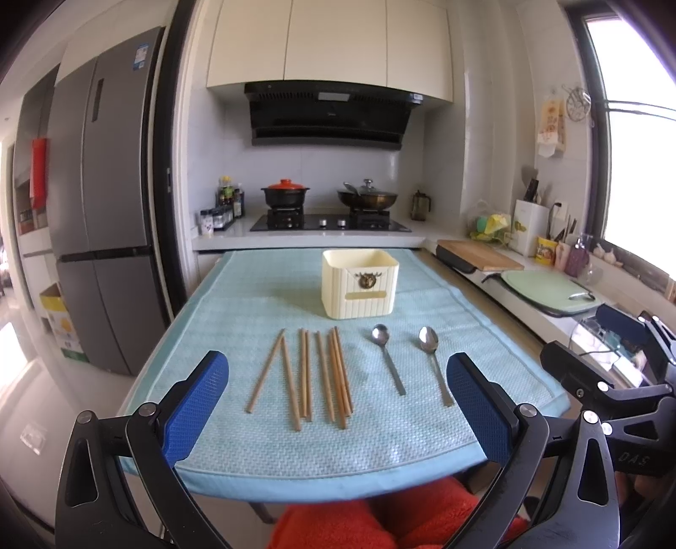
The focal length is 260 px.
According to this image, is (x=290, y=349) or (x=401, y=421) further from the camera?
(x=290, y=349)

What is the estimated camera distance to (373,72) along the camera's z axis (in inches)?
38.02

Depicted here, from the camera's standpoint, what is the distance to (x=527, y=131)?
865 mm

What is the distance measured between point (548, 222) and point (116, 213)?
77.28 inches

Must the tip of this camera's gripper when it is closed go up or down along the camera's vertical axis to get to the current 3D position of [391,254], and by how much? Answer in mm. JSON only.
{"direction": "up", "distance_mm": 140}

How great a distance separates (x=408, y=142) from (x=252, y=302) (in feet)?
4.699

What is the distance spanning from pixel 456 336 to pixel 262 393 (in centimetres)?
41.7

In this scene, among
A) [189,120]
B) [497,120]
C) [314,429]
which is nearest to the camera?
[314,429]

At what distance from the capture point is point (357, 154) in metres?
1.476

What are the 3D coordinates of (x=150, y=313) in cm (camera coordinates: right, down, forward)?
(-88.8, 16.4, 101.3)

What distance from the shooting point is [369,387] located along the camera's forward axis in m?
0.395

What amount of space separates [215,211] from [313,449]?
108.4 cm

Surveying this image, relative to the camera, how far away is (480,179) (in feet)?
3.681

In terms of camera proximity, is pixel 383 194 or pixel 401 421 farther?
pixel 383 194

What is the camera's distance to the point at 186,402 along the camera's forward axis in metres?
0.071

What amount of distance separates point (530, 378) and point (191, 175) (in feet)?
4.281

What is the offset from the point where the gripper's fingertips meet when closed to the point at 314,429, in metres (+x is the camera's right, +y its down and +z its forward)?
(-0.029, 0.170, 0.185)

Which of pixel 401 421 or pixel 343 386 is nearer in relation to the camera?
pixel 401 421

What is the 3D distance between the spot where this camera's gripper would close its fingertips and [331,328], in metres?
0.431

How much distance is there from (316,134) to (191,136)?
2.326 ft

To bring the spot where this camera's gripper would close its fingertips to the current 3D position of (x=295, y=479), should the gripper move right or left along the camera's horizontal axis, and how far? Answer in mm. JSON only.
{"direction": "left", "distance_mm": 49}

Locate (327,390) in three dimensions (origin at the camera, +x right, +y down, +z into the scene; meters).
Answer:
(-0.013, 0.173, 0.382)

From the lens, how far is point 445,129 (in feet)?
3.928

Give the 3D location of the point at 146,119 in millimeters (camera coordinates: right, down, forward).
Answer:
(-763, -646, 694)

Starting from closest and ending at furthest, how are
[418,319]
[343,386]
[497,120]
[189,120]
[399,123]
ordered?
[343,386]
[418,319]
[189,120]
[497,120]
[399,123]

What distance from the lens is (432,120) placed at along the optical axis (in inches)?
51.66

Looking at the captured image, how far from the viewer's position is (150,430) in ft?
0.175
